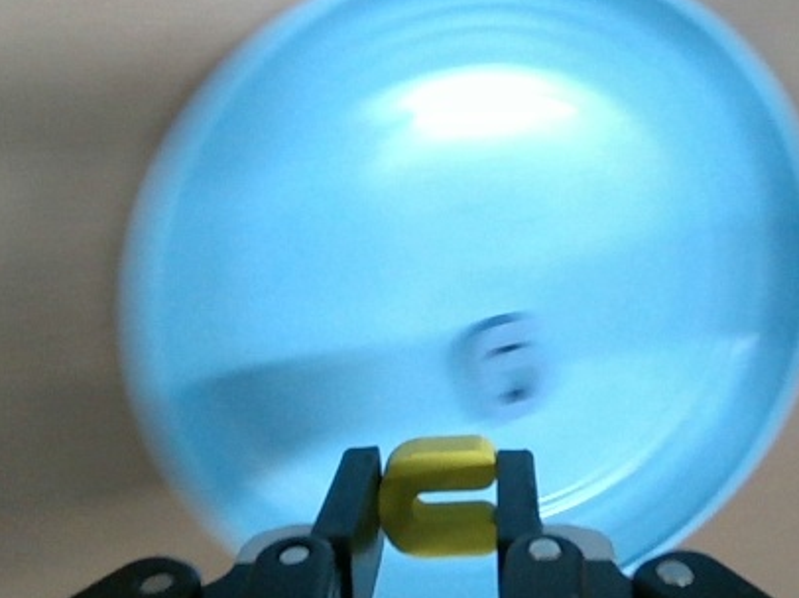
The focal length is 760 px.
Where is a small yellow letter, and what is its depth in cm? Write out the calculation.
Position in the image: (406, 516)
Opposite edges: (437, 437), (437, 557)
Size in the image = 557 - 437 = 120 px
Real size ~ 2.2 cm
Distance = focal length * real size / size in the image = 760 * 2.2 / 120 = 13.9 cm
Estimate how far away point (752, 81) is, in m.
0.218
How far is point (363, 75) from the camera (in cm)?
20.9
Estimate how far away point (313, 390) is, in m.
0.225
